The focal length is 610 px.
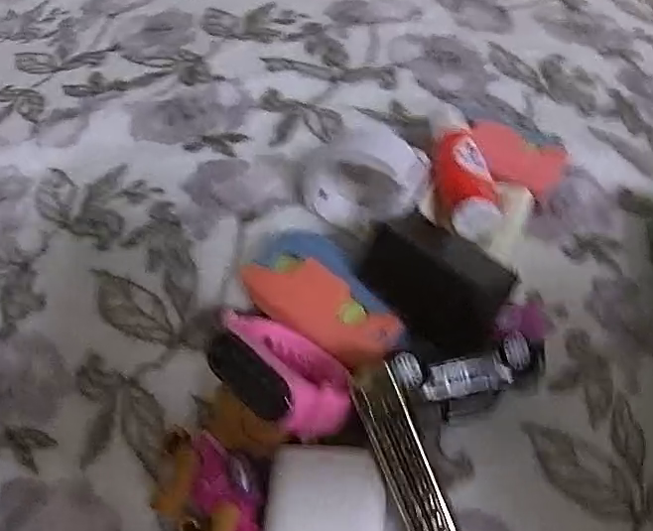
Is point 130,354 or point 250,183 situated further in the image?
point 250,183

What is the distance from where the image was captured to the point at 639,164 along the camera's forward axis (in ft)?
1.06

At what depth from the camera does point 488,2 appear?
43.0cm

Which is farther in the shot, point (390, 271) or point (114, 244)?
point (114, 244)

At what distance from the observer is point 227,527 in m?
0.20

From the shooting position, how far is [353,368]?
0.767ft

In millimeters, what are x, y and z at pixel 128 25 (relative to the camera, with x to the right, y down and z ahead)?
(-149, -195, 439)

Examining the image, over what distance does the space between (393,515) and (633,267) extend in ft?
0.57

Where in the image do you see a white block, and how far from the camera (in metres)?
[326, 510], 0.194 metres

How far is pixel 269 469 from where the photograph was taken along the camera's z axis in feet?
0.68

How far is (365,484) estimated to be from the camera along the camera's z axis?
7.80 inches

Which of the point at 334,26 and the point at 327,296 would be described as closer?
the point at 327,296

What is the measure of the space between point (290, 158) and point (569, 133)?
165 millimetres

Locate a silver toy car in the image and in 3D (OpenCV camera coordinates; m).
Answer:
(468, 372), at (0.053, 0.038, 0.219)

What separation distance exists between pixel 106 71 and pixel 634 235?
13.85 inches

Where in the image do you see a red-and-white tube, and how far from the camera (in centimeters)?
(462, 178), 25.8 centimeters

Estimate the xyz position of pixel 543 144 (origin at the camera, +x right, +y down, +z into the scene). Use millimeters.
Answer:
(120, -70, 320)

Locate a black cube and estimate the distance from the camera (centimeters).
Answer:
[437, 280], 21.9 centimeters

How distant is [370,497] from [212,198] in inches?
7.15

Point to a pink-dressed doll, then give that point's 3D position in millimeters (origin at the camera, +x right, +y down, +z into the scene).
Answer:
(204, 481), at (-43, 76, 203)

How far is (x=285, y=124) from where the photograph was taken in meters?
0.35

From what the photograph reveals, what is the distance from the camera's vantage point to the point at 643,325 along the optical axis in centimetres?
26.2
